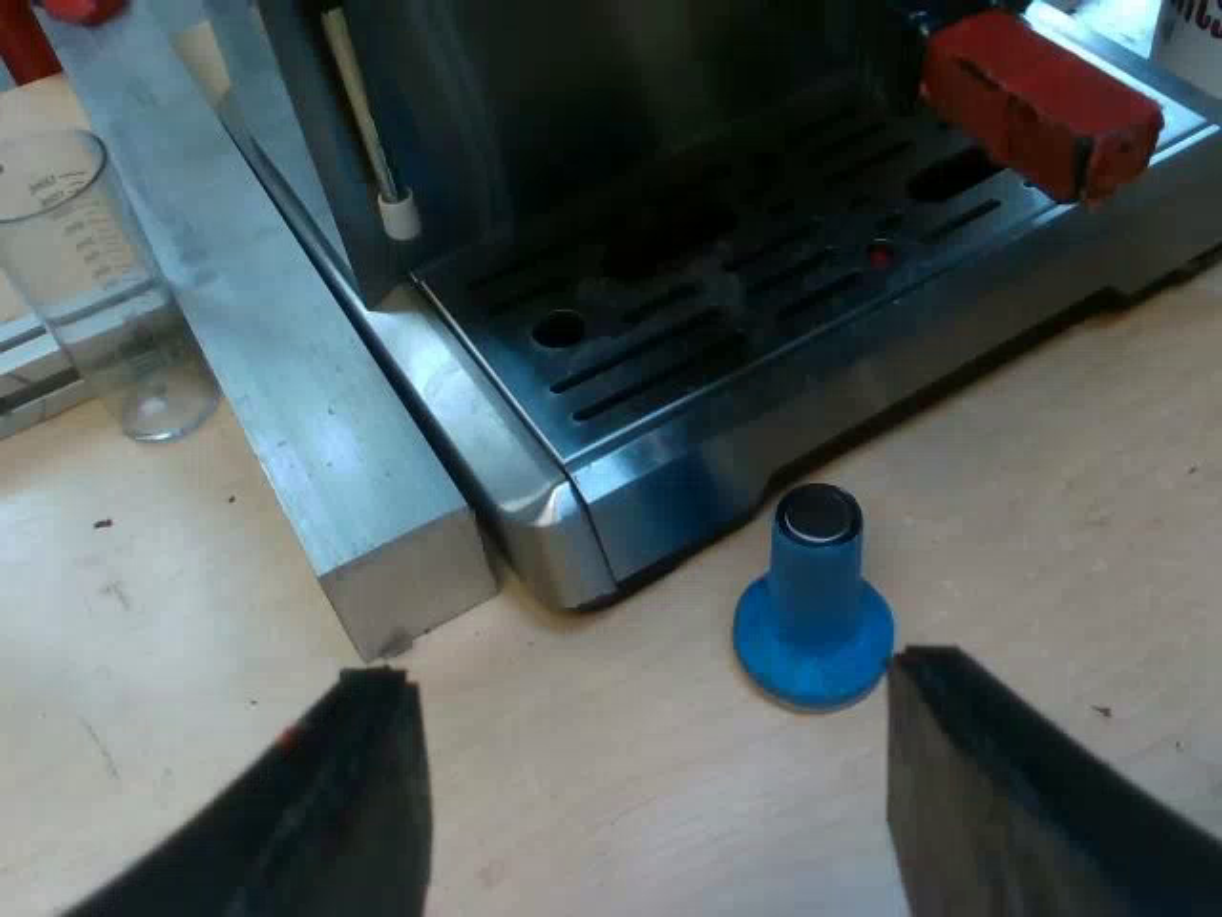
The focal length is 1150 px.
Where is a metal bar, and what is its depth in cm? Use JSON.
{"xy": [268, 362], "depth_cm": 41.2}
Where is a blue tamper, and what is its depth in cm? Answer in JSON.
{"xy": [816, 604], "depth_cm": 33.3}
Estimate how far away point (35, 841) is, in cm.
36.2
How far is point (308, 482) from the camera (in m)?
0.374
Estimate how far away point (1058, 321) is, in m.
0.454
